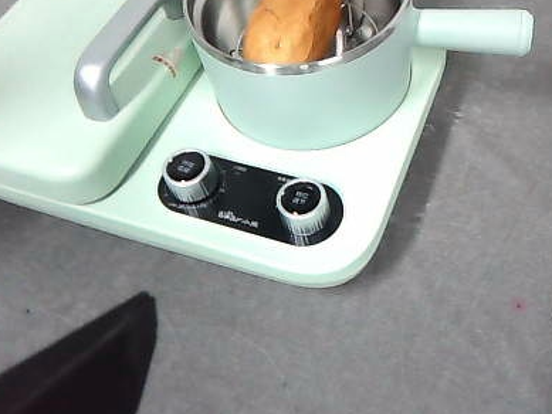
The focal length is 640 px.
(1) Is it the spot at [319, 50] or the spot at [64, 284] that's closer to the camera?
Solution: The spot at [319, 50].
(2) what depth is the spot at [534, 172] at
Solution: 47.7cm.
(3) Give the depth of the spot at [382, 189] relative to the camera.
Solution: 42.9cm.
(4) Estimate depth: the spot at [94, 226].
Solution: 48.0cm.
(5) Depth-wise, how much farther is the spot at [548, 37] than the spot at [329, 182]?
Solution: 11.2cm.
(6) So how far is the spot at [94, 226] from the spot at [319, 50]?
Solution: 20.4cm.
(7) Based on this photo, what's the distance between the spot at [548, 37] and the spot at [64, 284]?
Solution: 45.4cm.
